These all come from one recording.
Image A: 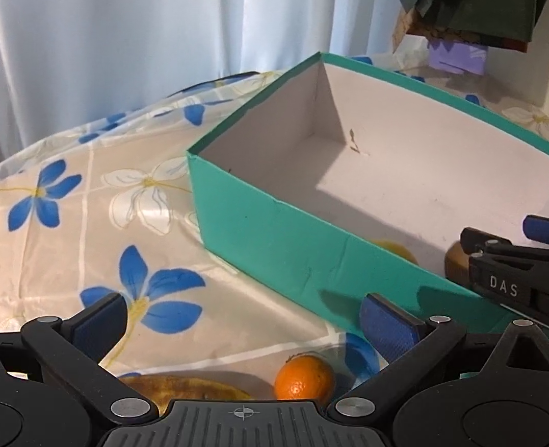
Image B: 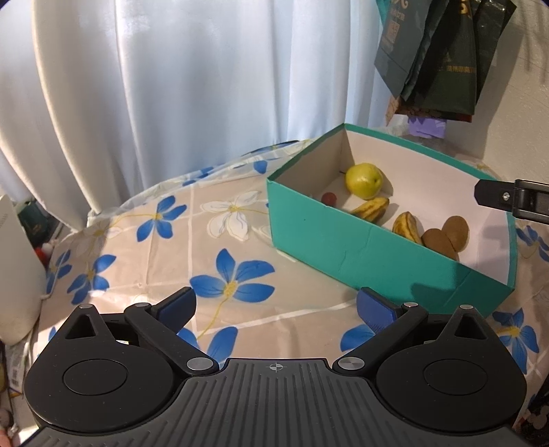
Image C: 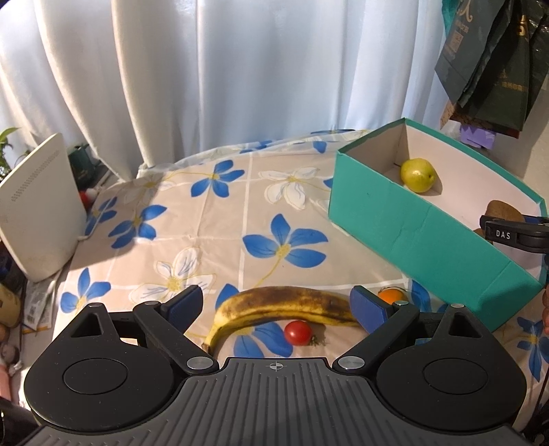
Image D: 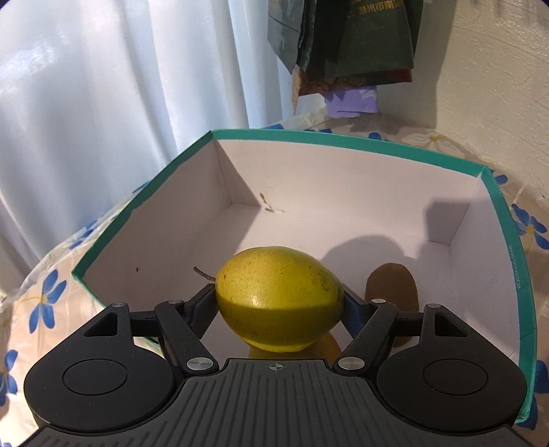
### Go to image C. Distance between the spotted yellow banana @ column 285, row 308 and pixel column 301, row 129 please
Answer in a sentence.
That's roughly 0.465 m.

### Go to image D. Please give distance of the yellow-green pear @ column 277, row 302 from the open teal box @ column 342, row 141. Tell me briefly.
roughly 0.176 m

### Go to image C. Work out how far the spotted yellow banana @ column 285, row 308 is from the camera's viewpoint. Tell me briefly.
0.246 m.

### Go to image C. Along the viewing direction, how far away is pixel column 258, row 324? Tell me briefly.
0.265 m from the camera.

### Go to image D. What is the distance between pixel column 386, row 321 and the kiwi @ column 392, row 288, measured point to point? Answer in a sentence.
The distance is about 0.123 m.

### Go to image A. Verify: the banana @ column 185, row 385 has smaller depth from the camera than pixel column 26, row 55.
Yes

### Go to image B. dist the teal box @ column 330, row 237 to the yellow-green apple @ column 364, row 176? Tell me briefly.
Roughly 0.161 m.

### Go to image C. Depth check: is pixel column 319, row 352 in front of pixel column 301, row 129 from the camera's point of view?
Yes

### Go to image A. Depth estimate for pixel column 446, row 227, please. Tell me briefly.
0.365 m or so.

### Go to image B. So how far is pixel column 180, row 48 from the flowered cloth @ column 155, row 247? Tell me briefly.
Around 0.355 m.

